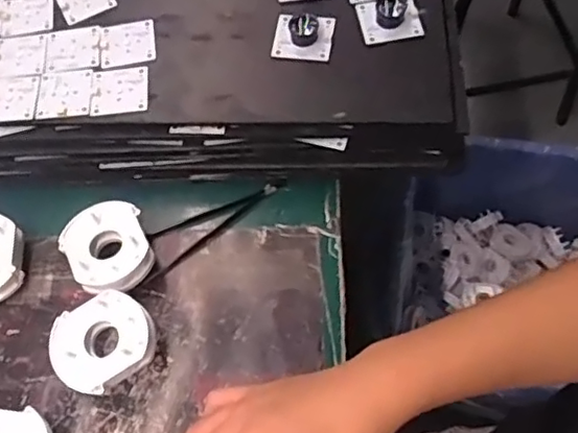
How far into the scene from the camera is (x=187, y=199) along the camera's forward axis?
535 mm

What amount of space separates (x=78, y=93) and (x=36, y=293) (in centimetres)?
15.9

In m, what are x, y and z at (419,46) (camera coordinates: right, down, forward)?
(0.098, -0.128, 0.487)

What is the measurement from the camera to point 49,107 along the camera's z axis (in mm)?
471

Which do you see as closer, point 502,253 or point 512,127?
point 502,253

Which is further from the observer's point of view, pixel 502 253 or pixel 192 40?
pixel 502 253

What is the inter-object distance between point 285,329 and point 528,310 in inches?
6.45

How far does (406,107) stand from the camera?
45.7 centimetres

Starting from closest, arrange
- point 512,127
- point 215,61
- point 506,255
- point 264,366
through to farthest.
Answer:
point 264,366, point 215,61, point 506,255, point 512,127

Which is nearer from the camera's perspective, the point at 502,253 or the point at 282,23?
the point at 282,23

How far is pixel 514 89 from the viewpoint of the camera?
132.0 cm

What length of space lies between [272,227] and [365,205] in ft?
1.542

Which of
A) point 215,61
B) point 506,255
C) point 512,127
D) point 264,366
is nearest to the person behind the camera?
point 264,366

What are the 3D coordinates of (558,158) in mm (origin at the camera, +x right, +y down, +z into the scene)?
(440, -95, 1064)

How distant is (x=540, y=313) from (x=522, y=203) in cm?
81.7

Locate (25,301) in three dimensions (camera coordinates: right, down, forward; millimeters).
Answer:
(-205, 66, 474)

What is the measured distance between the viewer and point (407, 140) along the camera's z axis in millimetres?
472

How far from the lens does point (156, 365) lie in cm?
44.6

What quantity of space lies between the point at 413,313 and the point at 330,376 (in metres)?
0.709

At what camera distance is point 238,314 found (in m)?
0.464

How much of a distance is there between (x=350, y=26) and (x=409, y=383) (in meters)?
0.273

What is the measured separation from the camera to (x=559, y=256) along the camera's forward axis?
1.220 m

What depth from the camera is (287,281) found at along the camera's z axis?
0.474 m
